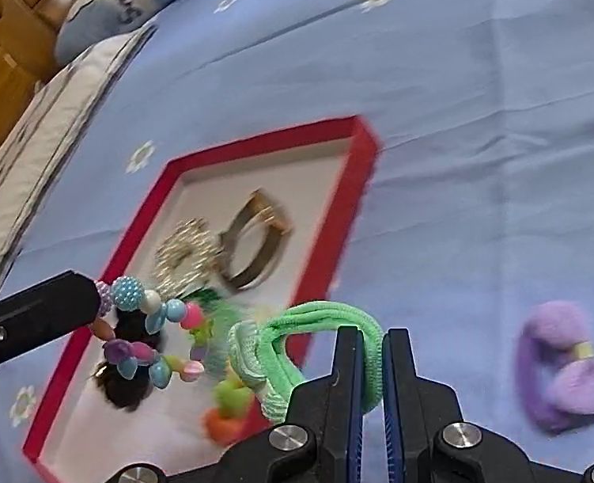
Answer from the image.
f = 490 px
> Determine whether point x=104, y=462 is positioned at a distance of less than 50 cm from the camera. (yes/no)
yes
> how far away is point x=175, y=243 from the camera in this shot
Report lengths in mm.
369
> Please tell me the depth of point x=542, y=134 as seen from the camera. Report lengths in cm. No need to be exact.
23
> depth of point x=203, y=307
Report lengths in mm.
298
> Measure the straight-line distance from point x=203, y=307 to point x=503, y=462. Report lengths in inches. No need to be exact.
10
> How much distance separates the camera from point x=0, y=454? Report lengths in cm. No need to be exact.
37
